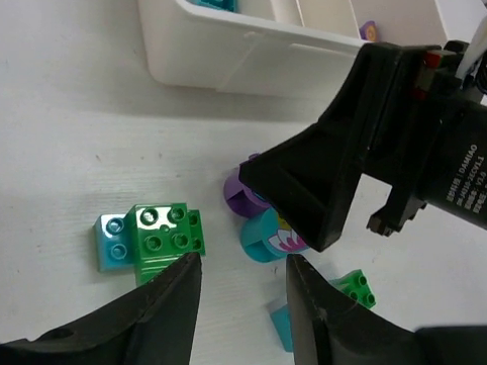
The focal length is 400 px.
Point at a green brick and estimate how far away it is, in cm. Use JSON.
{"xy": [355, 285], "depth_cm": 31.1}
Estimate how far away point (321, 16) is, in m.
0.366
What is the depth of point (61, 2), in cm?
28.0
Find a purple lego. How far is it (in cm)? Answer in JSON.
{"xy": [245, 202], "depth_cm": 29.2}
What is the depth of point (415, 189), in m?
0.198
